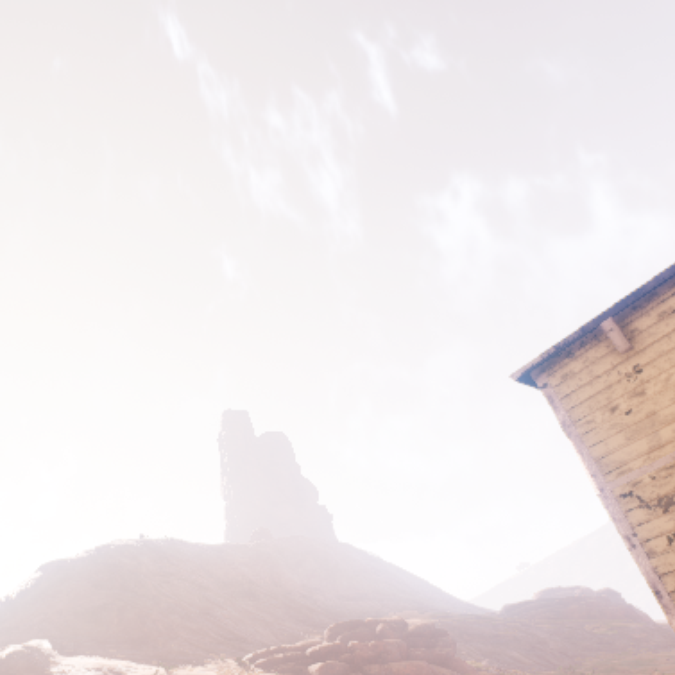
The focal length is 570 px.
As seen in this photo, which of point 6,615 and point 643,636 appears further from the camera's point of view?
point 643,636

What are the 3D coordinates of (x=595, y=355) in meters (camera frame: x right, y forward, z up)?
(3.60, 8.99, -0.39)

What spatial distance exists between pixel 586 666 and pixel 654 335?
48.5m

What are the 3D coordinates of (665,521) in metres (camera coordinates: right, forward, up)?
(4.05, 7.68, -2.42)

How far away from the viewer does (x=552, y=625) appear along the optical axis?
5589 centimetres

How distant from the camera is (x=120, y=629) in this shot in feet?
110

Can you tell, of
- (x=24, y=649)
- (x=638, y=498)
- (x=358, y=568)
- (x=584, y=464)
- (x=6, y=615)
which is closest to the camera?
(x=638, y=498)

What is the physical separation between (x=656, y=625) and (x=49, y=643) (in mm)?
56309

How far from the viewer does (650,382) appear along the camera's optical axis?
8363 mm

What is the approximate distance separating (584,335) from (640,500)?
2.45 metres

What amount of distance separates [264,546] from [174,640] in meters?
36.1

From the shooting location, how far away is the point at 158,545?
54.1 m

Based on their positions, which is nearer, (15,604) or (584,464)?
(584,464)

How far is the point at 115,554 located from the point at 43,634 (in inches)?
521

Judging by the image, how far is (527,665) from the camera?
44.3m

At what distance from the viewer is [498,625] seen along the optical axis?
53175 millimetres

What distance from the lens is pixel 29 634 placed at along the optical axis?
32796mm

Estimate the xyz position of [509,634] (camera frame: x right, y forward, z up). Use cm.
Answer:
(1521, 5089, -2714)

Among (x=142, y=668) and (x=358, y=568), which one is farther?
(x=358, y=568)

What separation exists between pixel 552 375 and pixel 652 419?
5.07 feet

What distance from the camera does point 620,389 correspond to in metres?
8.59

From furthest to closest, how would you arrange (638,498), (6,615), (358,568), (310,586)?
1. (358,568)
2. (310,586)
3. (6,615)
4. (638,498)

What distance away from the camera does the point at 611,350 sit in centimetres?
884
